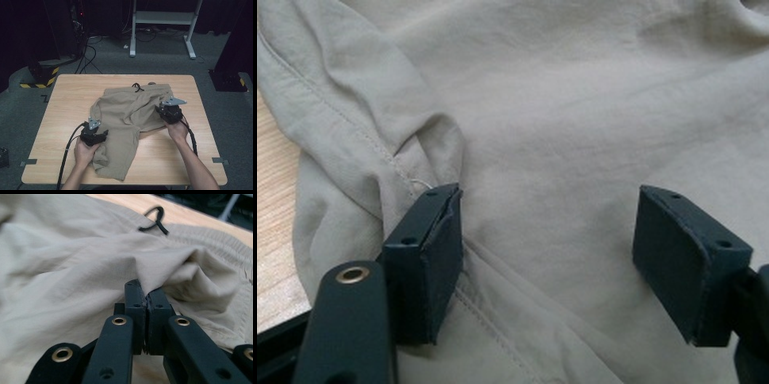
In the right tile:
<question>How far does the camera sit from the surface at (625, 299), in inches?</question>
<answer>About 3.8 in</answer>
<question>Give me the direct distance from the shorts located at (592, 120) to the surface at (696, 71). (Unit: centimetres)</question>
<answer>About 5.9 cm</answer>
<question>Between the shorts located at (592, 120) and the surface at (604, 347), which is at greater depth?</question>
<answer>The shorts located at (592, 120)</answer>
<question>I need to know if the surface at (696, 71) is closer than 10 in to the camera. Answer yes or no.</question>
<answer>Yes</answer>
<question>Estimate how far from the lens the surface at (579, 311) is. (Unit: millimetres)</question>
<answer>About 95 mm</answer>
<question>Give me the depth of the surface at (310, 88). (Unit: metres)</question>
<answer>About 0.120 m</answer>
